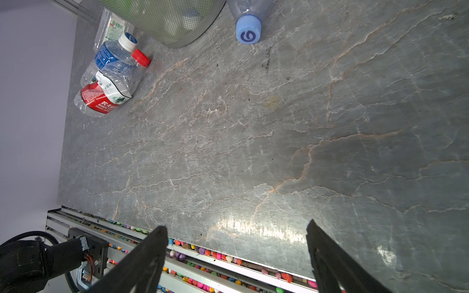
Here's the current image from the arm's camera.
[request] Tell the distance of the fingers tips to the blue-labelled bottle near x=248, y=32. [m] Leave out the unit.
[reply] 0.209
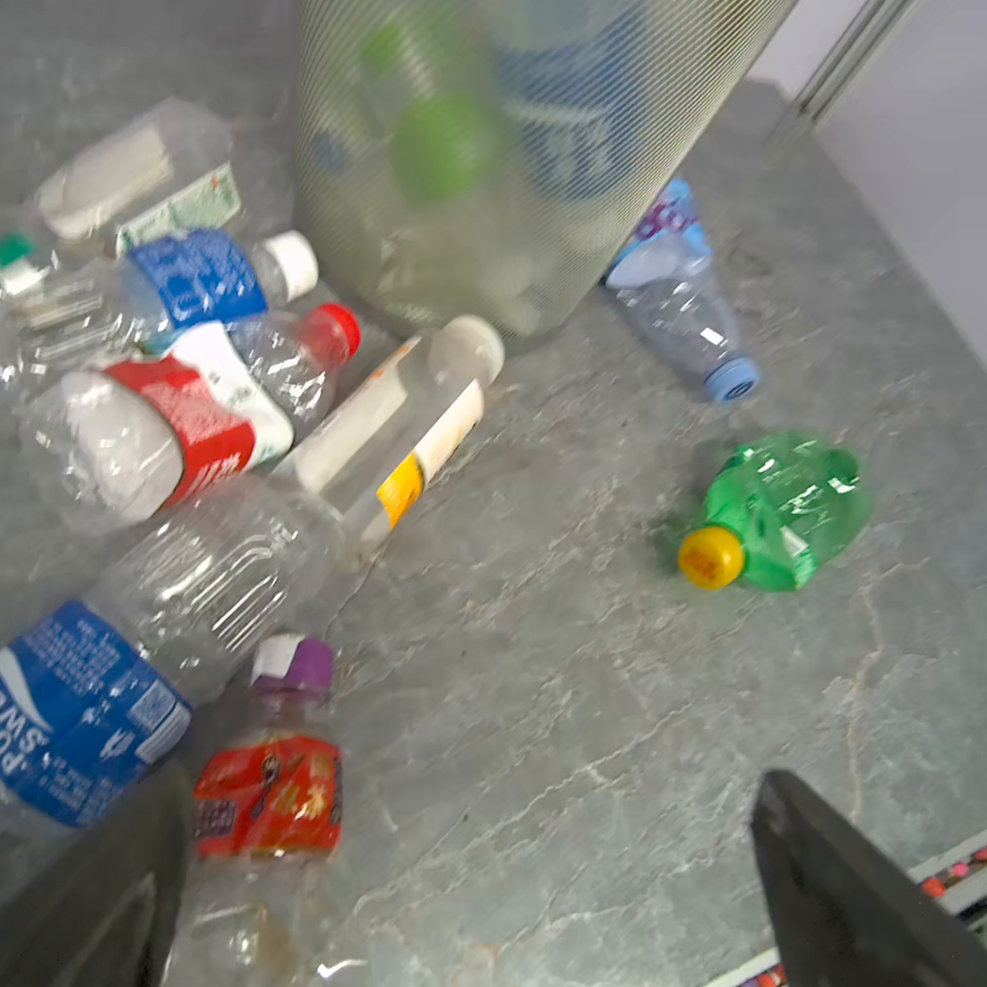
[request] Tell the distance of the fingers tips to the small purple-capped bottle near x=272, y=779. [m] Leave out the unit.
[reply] 0.142
